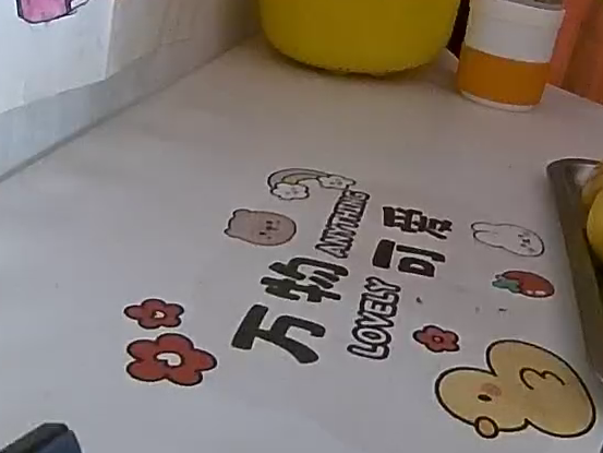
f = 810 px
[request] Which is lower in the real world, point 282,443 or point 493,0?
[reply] Point 282,443
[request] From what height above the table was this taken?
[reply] ~15.8 centimeters
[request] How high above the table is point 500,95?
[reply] ~1.6 centimeters
